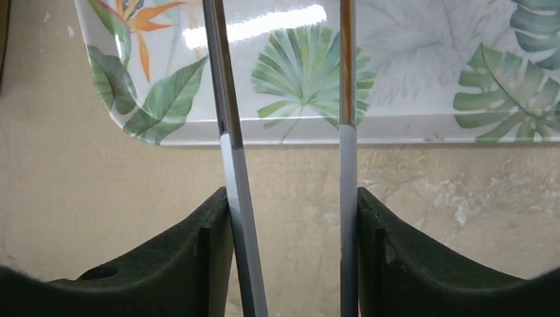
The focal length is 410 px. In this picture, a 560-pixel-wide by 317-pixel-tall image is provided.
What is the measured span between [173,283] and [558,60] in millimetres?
197

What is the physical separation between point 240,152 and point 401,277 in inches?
2.70

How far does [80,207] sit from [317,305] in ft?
0.671

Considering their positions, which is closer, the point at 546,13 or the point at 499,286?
the point at 499,286

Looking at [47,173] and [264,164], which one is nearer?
[264,164]

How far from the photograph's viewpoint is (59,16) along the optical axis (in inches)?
11.29

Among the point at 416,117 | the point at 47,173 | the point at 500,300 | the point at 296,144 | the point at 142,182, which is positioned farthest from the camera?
the point at 47,173

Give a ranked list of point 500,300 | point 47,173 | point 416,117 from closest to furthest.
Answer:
point 500,300 < point 416,117 < point 47,173

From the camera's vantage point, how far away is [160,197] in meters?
0.303

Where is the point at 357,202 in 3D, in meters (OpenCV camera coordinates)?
(0.025, 0.014, 0.131)

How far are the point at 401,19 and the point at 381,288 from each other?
0.496 ft

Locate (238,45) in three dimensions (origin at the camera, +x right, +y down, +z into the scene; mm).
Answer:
(-24, -66, 240)

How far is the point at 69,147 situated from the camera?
0.320m

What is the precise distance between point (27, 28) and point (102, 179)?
121mm

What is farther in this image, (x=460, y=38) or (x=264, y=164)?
(x=264, y=164)

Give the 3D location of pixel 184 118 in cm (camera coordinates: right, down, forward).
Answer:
(-6.2, -2.6, 27.1)

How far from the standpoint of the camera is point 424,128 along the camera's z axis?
8.15 inches

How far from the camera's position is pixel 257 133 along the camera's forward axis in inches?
9.59

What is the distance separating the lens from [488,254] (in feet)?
0.751

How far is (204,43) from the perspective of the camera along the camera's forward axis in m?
0.248

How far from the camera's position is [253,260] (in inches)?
4.96

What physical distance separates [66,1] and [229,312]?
25.0 cm

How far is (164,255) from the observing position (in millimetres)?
87
